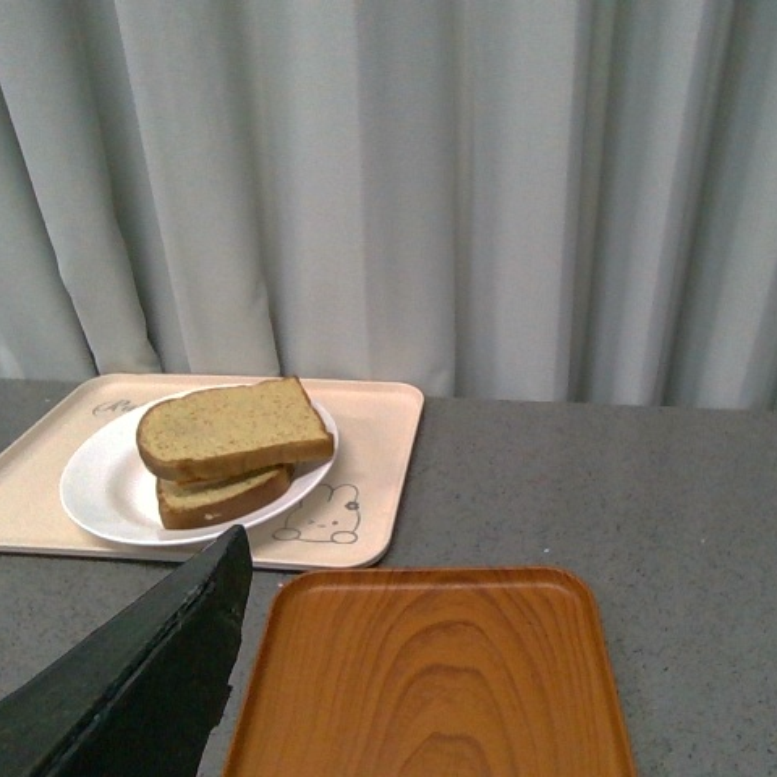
In gripper coordinates, the offset from the fingertips to the orange tray at (x=394, y=672) is 4.4 cm to the left, 27.9 cm down and 18.4 cm forward.
